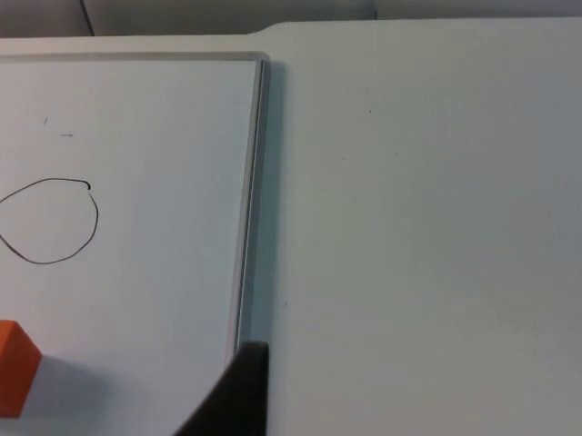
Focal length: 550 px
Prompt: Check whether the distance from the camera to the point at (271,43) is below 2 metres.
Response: Yes.

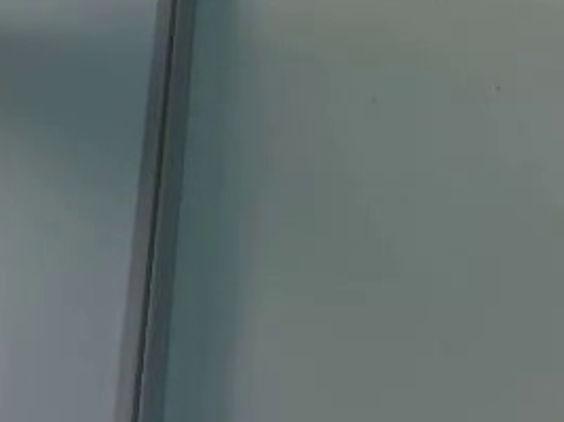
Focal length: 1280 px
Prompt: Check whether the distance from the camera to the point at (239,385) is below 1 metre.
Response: Yes.

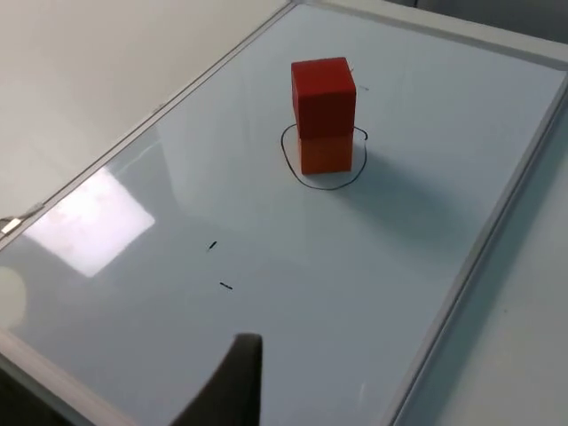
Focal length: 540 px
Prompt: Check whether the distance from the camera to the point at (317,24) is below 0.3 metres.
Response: No.

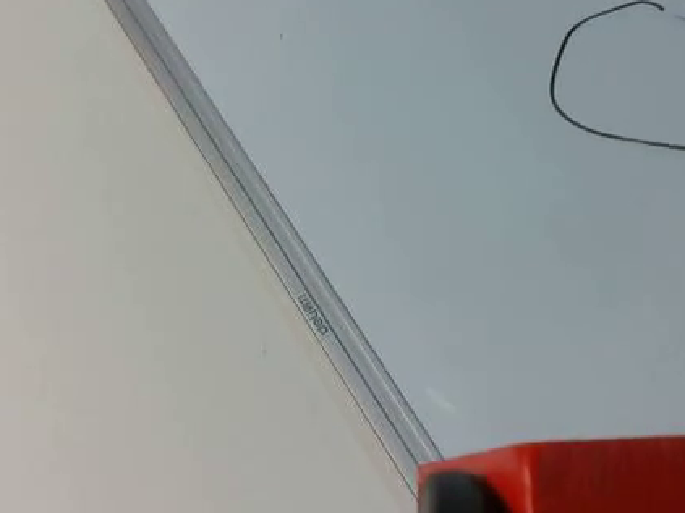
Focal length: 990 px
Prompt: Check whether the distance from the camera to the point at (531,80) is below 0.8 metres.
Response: Yes.

